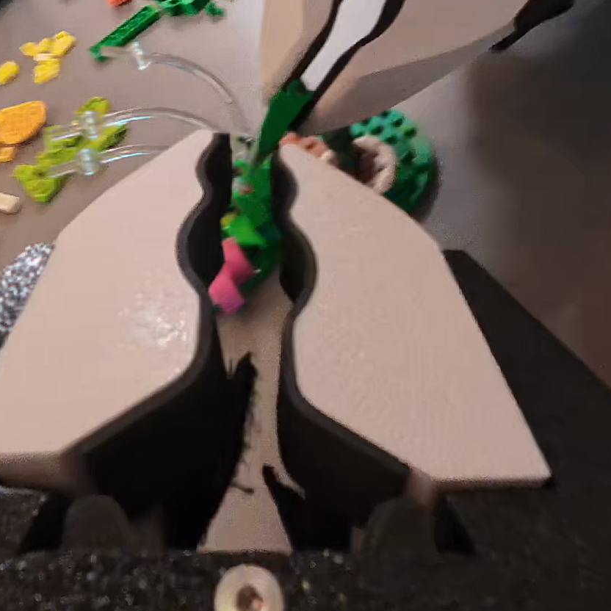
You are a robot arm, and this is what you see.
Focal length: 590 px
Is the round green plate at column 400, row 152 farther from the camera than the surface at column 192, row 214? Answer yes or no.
yes
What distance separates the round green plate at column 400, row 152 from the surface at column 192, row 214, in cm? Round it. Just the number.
13
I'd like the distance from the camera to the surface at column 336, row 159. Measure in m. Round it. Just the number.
0.19
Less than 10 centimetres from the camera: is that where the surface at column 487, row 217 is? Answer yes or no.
no
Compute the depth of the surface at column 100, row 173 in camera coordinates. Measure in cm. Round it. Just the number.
28
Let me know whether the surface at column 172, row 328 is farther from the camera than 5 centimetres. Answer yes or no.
yes
